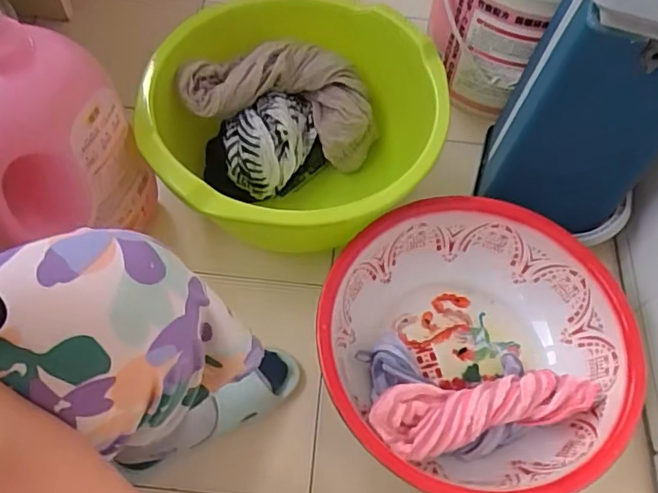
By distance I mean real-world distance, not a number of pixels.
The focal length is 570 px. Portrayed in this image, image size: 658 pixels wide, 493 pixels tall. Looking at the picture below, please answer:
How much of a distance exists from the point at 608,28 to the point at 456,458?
20.13 inches

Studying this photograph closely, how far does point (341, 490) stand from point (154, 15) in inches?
35.57

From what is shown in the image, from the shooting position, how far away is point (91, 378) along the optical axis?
31.2cm

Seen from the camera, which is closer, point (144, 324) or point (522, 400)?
point (144, 324)

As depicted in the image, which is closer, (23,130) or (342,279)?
(23,130)

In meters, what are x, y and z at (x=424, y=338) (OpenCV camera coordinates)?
(0.131, 0.128, 0.788)

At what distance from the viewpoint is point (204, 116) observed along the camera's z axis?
2.688 feet

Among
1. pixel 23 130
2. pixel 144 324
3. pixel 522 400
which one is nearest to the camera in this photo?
pixel 144 324

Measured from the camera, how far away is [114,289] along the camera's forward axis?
313mm

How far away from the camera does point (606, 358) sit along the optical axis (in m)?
0.71

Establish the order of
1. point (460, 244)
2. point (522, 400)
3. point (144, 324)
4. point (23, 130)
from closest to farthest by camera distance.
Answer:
point (144, 324) < point (23, 130) < point (522, 400) < point (460, 244)

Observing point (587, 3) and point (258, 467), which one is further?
point (258, 467)

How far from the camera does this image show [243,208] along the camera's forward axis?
0.67m

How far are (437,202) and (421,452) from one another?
1.048ft

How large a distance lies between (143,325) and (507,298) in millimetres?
612

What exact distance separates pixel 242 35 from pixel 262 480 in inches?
25.48

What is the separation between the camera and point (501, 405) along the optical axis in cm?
64.4

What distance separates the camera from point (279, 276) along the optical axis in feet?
2.70

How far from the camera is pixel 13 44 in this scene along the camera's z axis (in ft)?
1.82

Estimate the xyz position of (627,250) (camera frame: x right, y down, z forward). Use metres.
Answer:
(0.439, 0.007, 0.844)

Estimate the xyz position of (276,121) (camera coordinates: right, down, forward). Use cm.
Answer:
(-7.4, -17.6, 81.8)

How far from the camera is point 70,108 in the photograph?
2.042 ft

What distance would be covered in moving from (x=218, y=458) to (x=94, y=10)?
860 millimetres
